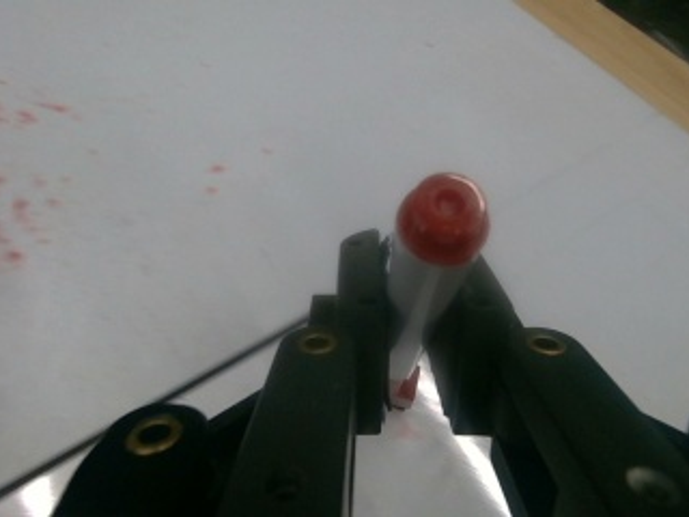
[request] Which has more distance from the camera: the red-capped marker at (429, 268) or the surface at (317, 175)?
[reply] The surface at (317, 175).
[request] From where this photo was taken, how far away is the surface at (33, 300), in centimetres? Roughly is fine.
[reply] 17 cm.
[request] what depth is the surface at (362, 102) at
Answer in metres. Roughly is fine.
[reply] 0.24 m.
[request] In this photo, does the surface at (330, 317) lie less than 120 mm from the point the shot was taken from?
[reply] Yes.
